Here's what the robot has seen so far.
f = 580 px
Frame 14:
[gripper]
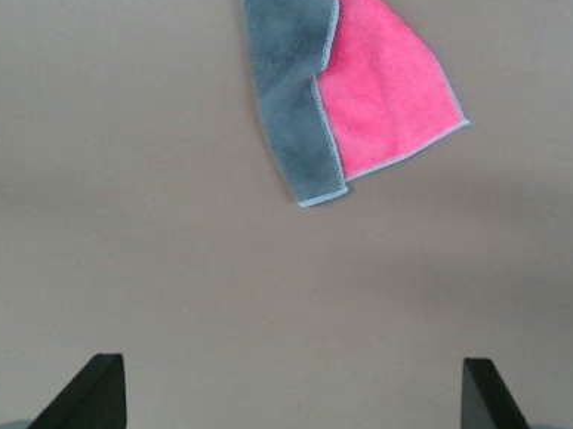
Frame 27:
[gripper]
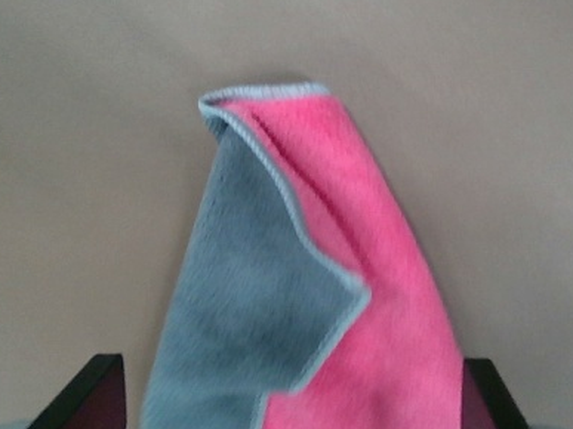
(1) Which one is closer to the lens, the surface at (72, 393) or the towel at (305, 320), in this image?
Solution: The surface at (72, 393).
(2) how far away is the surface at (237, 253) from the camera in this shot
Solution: Roughly 25.8 centimetres.
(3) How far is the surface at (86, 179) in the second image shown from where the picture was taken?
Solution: Roughly 27.2 centimetres.
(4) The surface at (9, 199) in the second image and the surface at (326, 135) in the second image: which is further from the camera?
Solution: The surface at (9, 199) in the second image.
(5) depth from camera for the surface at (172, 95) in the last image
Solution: Roughly 25.8 centimetres.
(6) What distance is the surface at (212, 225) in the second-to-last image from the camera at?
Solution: Roughly 54.9 centimetres.
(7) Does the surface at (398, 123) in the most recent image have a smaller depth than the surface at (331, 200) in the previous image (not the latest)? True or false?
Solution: True.
